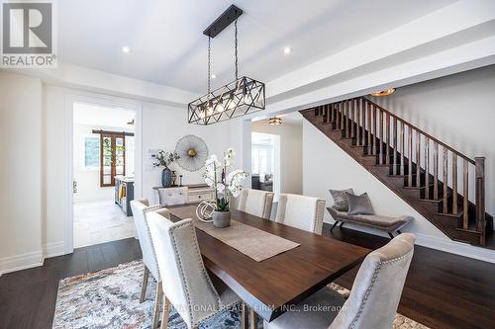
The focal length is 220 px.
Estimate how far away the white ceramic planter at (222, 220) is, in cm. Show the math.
Opposite edges: (212, 217), (231, 217)
Physical size ≈ 17.4 cm
Apparent size = 231 - 212 = 19 px
Depth = focal length × physical size / apparent size = 220 × 17.4 / 19 = 201.5 cm
